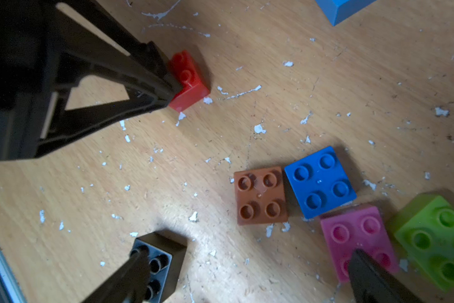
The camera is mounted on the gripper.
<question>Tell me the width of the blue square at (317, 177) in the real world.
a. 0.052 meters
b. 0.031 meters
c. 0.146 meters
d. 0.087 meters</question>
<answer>b</answer>
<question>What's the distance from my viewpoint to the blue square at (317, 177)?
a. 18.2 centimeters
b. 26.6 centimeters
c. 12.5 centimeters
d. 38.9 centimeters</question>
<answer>c</answer>
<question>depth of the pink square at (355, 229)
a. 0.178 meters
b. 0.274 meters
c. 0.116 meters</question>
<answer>c</answer>
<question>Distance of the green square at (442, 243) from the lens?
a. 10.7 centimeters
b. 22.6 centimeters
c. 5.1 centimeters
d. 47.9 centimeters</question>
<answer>a</answer>
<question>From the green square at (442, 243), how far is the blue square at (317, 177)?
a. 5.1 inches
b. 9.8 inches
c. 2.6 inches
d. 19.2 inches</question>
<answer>c</answer>
